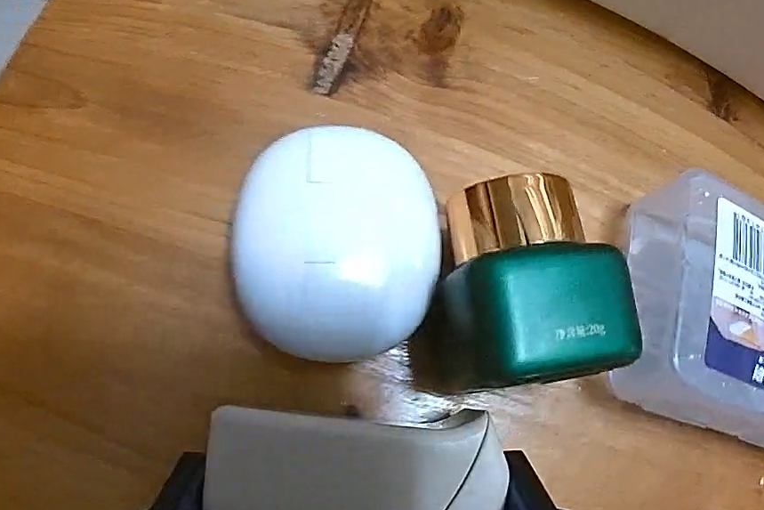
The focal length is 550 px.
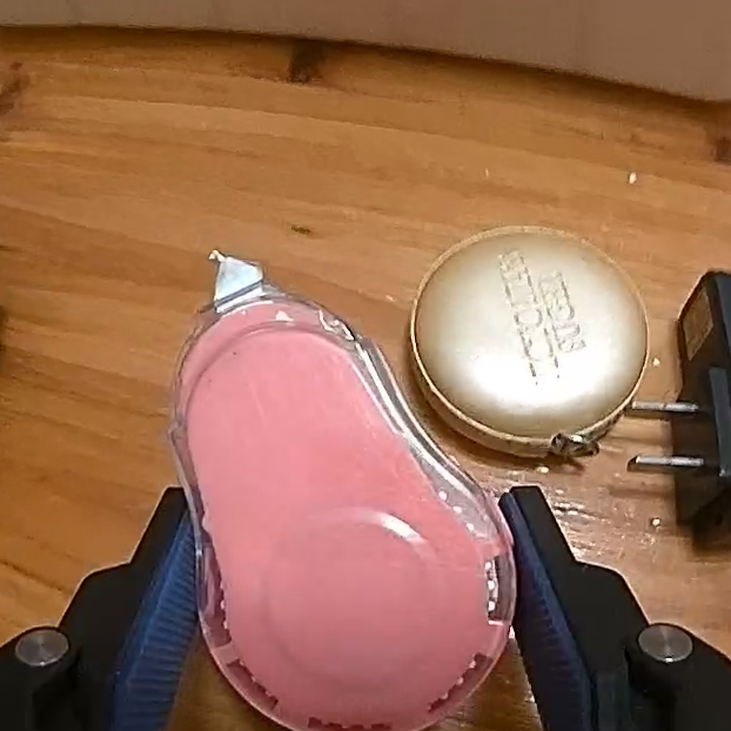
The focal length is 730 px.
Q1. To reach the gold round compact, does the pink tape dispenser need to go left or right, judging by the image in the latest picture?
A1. right

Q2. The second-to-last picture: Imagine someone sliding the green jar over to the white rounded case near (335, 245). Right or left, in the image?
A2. left

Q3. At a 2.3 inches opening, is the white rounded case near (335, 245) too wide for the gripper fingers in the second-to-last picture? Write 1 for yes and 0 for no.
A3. 0

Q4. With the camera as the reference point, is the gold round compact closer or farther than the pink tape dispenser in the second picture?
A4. farther

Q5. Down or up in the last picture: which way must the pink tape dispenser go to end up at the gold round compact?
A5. up

